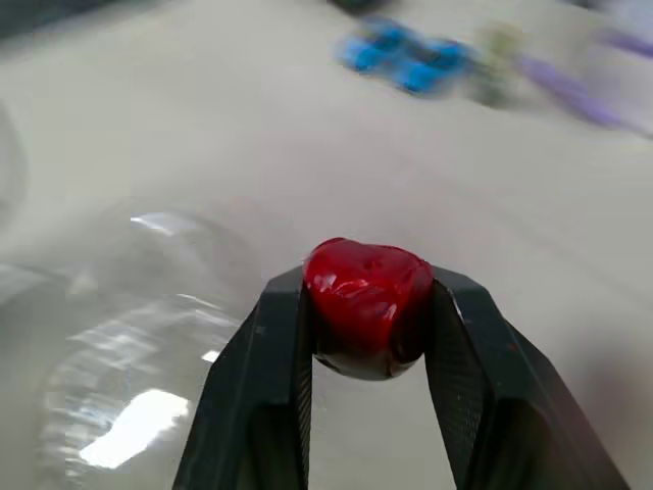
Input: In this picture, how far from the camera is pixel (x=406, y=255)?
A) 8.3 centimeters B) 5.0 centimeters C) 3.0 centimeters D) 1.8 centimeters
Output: A)
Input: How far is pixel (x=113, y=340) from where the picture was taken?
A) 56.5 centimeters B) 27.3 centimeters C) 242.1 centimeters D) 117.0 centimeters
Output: B)
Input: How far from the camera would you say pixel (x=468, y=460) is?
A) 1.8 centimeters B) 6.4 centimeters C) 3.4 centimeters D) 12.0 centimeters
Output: B)
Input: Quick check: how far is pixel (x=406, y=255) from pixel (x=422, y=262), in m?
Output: 0.004 meters
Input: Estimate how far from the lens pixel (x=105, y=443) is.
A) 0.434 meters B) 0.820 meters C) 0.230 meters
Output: C)
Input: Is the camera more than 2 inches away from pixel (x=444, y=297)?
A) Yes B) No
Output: A)
